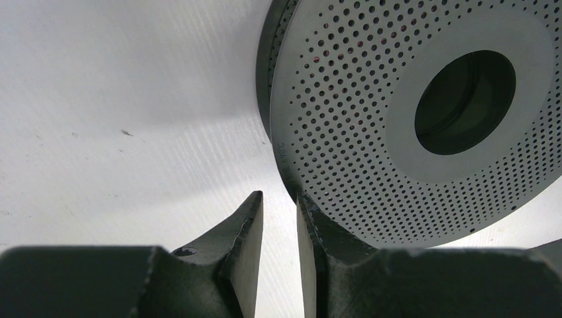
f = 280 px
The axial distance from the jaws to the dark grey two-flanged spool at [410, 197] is 1.6 cm.
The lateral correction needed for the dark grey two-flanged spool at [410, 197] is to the right.
